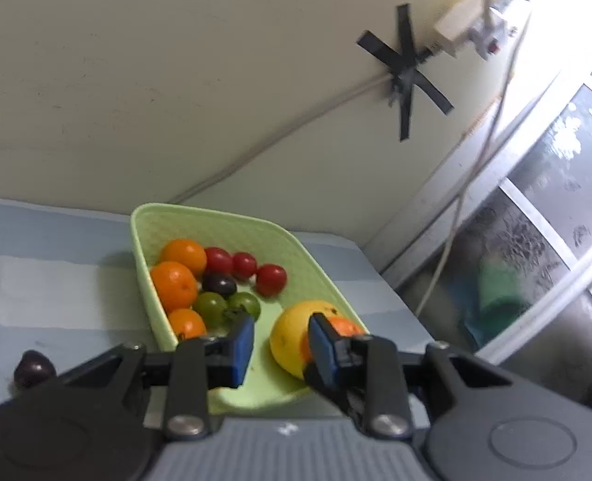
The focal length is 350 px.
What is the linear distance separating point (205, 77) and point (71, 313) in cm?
19.9

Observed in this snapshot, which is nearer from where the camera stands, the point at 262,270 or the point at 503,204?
the point at 262,270

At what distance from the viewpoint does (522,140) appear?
491 millimetres

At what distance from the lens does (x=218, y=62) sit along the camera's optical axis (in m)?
0.241

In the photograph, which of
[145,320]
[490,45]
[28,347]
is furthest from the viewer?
[490,45]

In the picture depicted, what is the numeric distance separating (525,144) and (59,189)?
661mm

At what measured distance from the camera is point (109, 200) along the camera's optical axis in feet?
0.914

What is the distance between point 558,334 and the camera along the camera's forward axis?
409 mm

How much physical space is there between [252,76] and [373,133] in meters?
0.191

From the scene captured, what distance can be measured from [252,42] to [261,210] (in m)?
0.206

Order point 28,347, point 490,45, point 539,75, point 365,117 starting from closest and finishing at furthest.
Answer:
1. point 28,347
2. point 490,45
3. point 365,117
4. point 539,75

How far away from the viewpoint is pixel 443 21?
0.943 ft

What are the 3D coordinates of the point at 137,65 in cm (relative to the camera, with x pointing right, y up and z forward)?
(-11.3, 12.6, 20.7)

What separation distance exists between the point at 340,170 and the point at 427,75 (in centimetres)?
16.6

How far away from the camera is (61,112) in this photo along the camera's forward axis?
0.196m

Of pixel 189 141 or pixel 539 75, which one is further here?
pixel 539 75

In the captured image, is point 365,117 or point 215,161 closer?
point 215,161

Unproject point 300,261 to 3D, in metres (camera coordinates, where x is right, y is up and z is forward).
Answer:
(0.005, -0.020, 0.327)

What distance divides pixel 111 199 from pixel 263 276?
15.6cm

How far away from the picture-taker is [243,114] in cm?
29.2

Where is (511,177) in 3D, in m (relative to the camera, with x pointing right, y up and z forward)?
(0.379, 0.109, 0.515)

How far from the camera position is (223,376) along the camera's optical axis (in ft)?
0.311

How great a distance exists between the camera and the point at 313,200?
44.5 cm
